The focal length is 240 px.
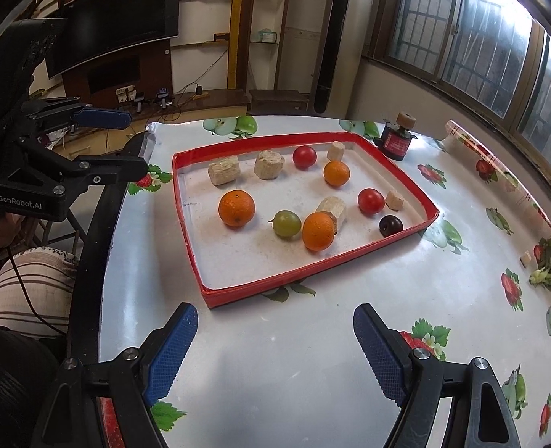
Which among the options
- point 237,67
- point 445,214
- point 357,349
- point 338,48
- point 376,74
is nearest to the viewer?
point 357,349

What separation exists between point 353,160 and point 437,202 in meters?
0.159

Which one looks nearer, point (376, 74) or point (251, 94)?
point (251, 94)

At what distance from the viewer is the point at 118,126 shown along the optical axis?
0.172 m

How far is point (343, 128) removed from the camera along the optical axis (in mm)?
420

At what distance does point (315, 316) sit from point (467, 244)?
0.895ft

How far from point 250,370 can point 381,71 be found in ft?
6.955

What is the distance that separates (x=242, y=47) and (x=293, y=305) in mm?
2070

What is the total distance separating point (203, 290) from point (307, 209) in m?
0.153

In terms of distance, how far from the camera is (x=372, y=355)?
8.4 centimetres

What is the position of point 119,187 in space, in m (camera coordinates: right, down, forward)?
(-0.207, -0.053, 0.261)

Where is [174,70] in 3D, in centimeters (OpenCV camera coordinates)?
(-85.9, -135.5, 158.1)

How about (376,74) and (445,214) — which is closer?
(445,214)

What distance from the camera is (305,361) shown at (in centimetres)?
15.5

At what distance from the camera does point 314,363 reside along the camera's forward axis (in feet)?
0.509

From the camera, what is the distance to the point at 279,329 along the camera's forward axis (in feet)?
0.564

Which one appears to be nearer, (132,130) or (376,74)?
(132,130)

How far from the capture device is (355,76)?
1629 millimetres

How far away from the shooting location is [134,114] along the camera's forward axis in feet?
4.667

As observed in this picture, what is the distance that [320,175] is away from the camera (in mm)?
313

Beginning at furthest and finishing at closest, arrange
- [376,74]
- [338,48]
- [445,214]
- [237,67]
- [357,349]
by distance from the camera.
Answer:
[237,67] → [376,74] → [338,48] → [445,214] → [357,349]

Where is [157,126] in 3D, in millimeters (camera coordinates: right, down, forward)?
(-197, -168, 335)

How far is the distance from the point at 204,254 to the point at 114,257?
92mm
